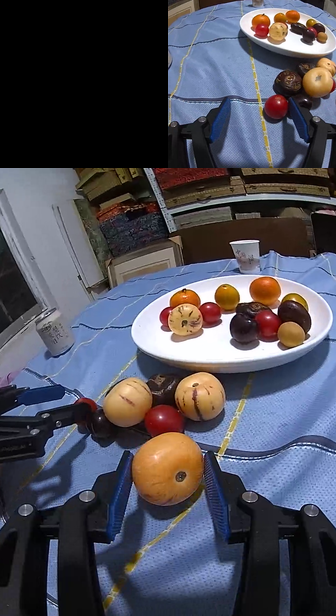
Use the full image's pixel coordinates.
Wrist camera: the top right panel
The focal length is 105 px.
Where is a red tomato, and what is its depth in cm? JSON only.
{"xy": [276, 106], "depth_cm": 11.2}
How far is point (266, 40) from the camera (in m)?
0.221
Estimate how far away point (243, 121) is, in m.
0.121
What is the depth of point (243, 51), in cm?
21.2
